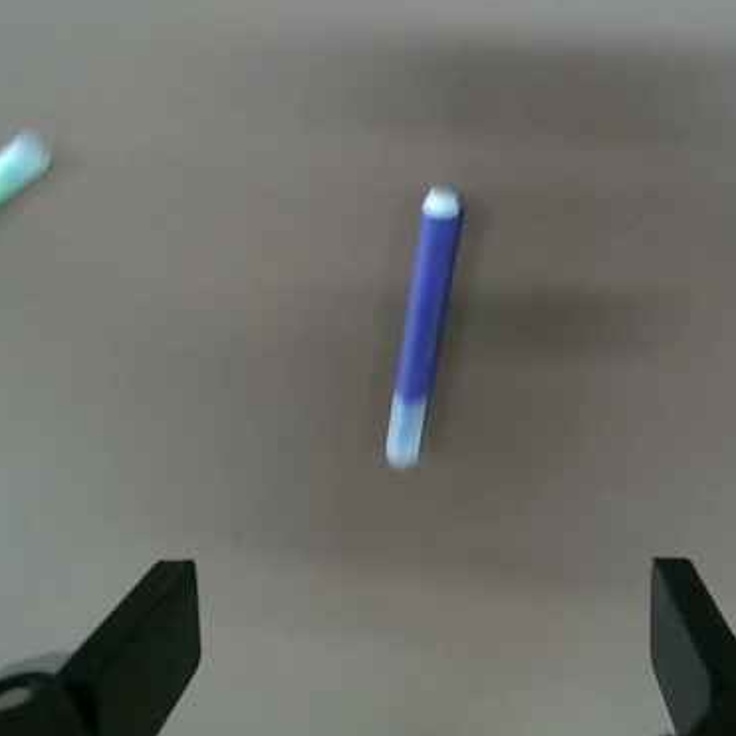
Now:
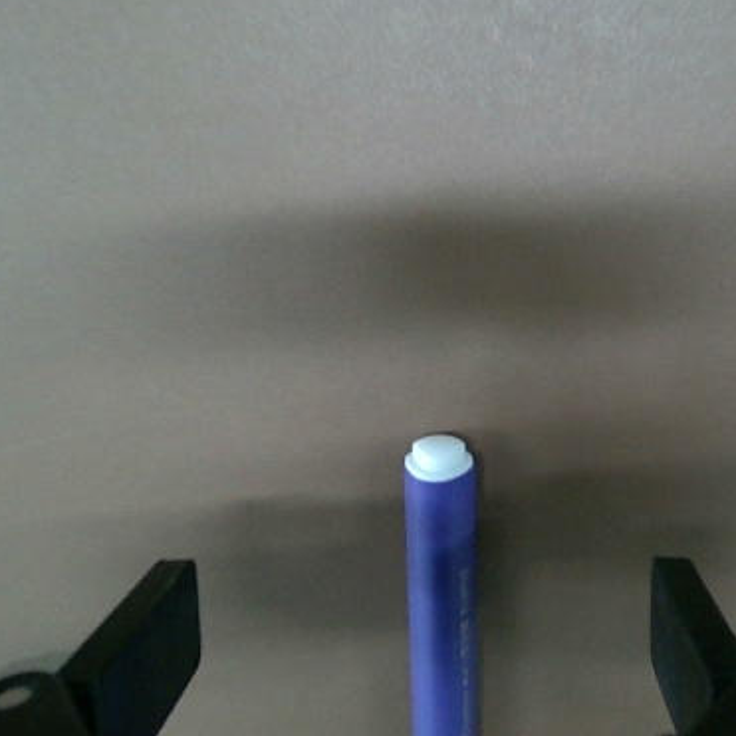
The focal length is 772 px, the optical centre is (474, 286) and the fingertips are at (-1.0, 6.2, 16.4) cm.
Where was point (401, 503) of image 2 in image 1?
[415, 237]
